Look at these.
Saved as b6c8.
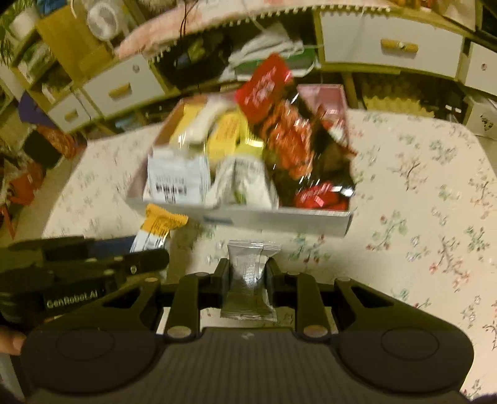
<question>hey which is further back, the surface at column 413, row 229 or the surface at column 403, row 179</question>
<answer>surface at column 403, row 179</answer>
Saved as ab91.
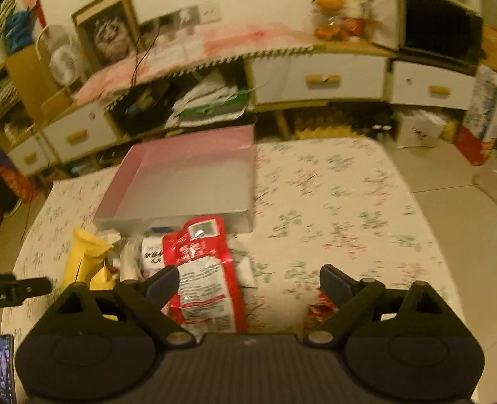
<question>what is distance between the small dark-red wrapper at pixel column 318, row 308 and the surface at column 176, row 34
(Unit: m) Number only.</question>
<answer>1.070</answer>
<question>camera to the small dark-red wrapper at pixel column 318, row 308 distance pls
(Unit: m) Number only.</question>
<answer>0.209</answer>
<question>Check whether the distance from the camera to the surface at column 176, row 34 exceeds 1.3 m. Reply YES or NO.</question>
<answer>NO</answer>
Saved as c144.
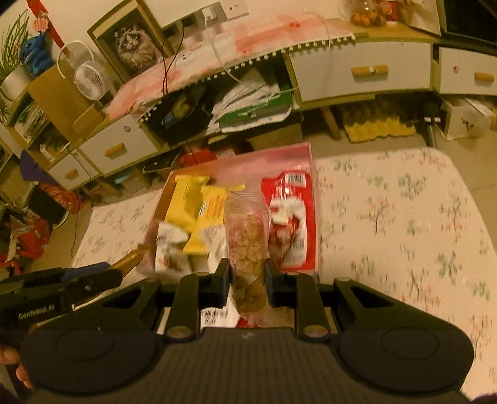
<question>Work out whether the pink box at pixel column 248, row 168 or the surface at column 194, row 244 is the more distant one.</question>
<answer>pink box at pixel column 248, row 168</answer>
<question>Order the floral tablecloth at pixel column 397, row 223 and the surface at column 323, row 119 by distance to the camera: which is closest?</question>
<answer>floral tablecloth at pixel column 397, row 223</answer>
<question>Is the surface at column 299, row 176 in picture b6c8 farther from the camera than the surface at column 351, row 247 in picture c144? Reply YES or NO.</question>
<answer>NO</answer>
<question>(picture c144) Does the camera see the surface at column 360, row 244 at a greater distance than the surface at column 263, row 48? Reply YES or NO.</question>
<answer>NO</answer>
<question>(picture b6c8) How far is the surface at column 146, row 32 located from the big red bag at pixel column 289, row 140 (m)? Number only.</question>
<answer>0.728</answer>
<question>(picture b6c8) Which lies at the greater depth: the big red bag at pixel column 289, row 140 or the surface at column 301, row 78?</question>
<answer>surface at column 301, row 78</answer>
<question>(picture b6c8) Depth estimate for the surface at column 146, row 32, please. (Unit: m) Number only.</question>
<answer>0.542</answer>
